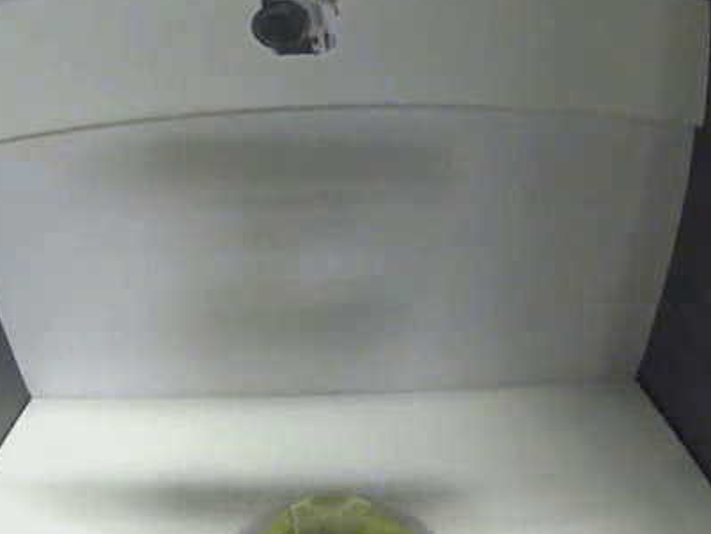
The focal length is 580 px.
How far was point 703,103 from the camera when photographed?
22.5 cm

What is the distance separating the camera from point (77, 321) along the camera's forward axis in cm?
26.5

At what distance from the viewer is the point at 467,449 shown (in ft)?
0.828

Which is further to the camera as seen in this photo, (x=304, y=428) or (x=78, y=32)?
(x=304, y=428)

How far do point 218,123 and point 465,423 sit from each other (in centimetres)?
19.5

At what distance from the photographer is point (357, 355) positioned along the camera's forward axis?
0.279 m

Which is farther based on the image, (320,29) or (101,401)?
(101,401)

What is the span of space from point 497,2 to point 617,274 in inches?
6.07

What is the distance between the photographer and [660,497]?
0.212 m

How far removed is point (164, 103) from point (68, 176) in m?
0.057

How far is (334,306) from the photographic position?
0.266m

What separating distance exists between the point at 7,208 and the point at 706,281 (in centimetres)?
32.4

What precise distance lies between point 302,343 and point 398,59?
0.154 metres

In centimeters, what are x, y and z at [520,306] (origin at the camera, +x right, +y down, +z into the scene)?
(7.9, 2.0, 27.0)

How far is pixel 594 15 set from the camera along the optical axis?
0.208m

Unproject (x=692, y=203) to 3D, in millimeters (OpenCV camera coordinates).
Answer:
(159, -40, 243)

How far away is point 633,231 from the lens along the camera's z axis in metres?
0.254

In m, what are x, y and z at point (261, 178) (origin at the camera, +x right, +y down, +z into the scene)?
(-0.039, -0.043, 0.238)

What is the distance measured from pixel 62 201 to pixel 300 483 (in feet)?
0.587

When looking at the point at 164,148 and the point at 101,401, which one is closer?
the point at 164,148

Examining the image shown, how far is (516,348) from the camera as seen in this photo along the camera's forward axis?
0.281 meters
